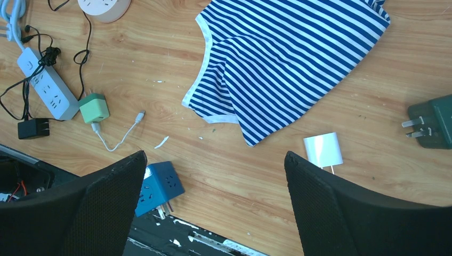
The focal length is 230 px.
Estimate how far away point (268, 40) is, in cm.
33.5
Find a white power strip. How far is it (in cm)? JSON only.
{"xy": [52, 90], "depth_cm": 42.8}
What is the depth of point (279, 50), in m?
0.327
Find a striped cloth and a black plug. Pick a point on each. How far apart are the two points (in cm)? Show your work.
Striped cloth: at (286, 45), depth ~ 32.2 cm
Black plug: at (33, 129), depth ~ 44.1 cm
Gap across the image ~ 47.3 cm
Depth gap = 44.1 - 32.2 = 11.9 cm
Distance = sqrt(gap across the image**2 + depth gap**2) = sqrt(47.3**2 + 11.9**2) = 48.8 cm
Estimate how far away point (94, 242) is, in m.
0.091
